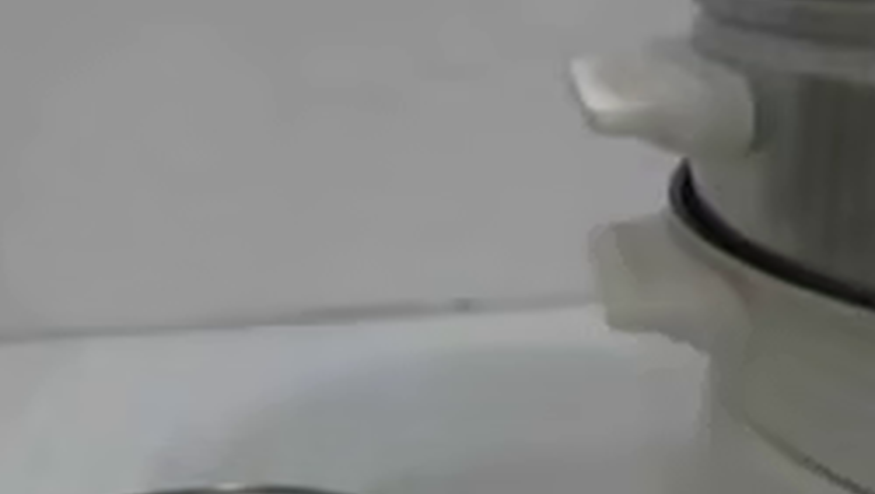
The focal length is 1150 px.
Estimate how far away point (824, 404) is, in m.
0.31
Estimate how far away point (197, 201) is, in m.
0.68
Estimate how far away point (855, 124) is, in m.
0.28
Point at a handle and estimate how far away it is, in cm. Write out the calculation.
Position in the image: (673, 99)
Endpoints: (575, 99), (754, 99)
Span in the image = 754 - 575 = 179 px
Physical span: about 4.9 cm
Depth = focal length * physical span / span in the image = 1150 * 4.9 / 179 = 31.5 cm
